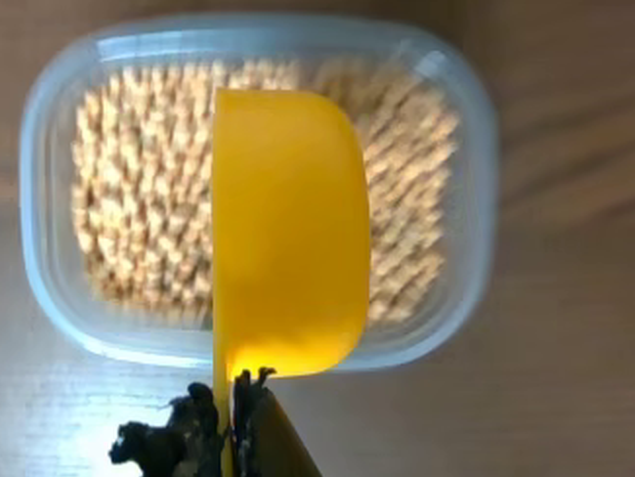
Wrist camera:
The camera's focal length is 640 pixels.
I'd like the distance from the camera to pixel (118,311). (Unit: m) Somewhere near 0.231 m.
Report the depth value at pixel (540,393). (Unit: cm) Its depth is about 31.2 cm.
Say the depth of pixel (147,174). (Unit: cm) It's 22.8 cm away.
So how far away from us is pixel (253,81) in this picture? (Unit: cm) Maybe 22.6 cm.
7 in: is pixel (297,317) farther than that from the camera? no
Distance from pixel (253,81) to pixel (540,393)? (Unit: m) Around 0.196 m.
